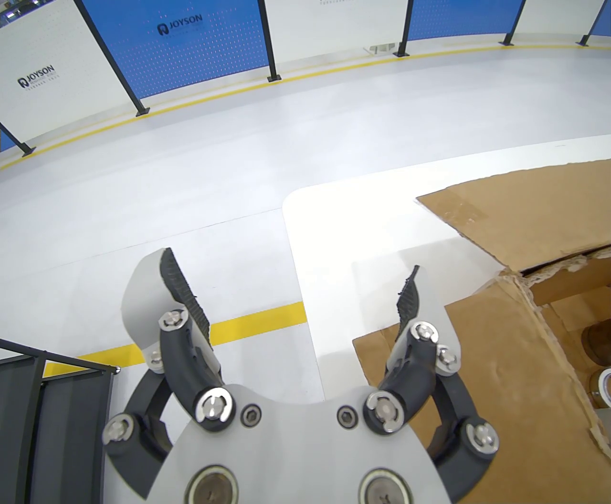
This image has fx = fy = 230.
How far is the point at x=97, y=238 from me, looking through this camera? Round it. 1.36 metres
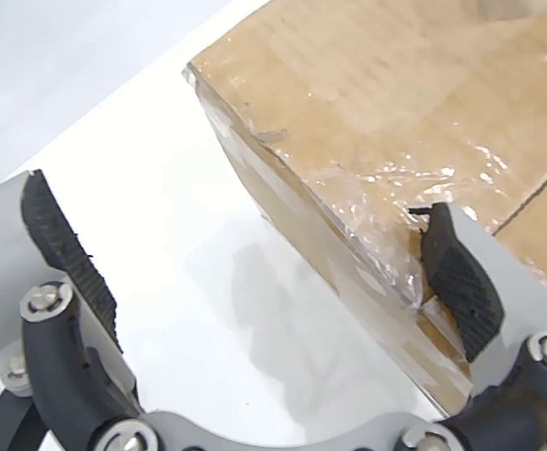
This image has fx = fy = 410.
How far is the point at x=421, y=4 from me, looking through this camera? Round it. 0.13 metres
